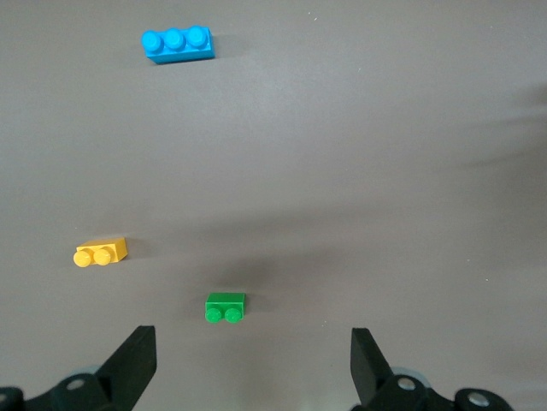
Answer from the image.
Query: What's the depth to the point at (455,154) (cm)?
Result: 54.9 centimeters
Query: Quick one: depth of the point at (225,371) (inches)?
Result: 24.2 inches
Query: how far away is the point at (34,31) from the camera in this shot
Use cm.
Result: 49.4 centimeters
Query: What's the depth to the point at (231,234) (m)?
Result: 0.564 meters
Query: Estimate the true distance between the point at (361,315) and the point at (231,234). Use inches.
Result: 10.9 inches
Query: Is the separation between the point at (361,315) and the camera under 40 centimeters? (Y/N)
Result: N
